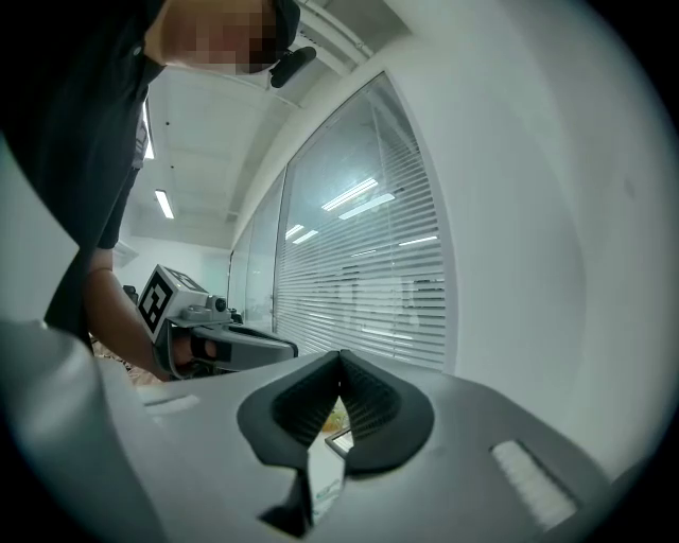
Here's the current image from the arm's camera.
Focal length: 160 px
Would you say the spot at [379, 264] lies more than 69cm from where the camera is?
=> No.
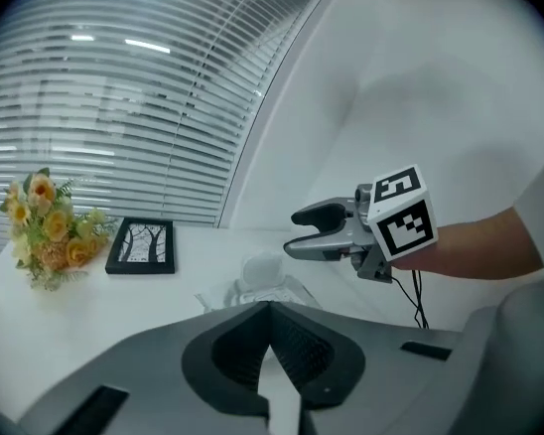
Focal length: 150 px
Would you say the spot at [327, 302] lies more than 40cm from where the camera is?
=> No.
